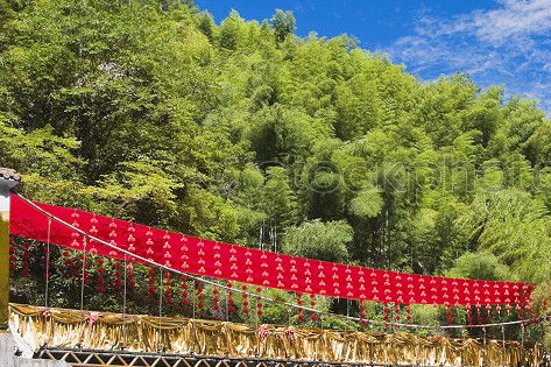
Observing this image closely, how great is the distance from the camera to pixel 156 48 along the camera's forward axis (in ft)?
40.4

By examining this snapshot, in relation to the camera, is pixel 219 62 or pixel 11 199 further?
pixel 219 62

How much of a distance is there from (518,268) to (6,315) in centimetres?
959

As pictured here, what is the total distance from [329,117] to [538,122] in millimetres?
8411

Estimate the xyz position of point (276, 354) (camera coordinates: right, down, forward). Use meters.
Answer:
(0.03, 1.88, 9.04)

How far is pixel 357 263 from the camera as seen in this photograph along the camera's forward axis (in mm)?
16225

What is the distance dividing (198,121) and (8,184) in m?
6.92

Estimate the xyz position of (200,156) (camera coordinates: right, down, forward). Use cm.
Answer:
(-106, -39, 1212)

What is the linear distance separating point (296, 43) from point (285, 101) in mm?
9114

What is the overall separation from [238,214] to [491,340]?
5.63 m

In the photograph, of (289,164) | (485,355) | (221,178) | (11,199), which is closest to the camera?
(11,199)

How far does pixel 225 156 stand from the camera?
13156mm

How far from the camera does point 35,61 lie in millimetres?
11479

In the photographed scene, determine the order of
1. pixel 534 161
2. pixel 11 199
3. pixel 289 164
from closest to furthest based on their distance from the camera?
pixel 11 199, pixel 289 164, pixel 534 161

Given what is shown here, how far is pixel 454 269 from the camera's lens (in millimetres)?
15599

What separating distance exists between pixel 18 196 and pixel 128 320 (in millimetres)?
1598

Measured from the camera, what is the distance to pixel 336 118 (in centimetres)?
2136

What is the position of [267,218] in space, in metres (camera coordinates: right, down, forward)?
(-0.13, 0.68, 16.08)

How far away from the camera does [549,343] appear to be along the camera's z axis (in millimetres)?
10041

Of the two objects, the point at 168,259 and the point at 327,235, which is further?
the point at 327,235

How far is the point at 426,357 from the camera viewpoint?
33.4 ft

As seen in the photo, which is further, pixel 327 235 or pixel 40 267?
pixel 327 235

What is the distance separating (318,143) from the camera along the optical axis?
1653 centimetres
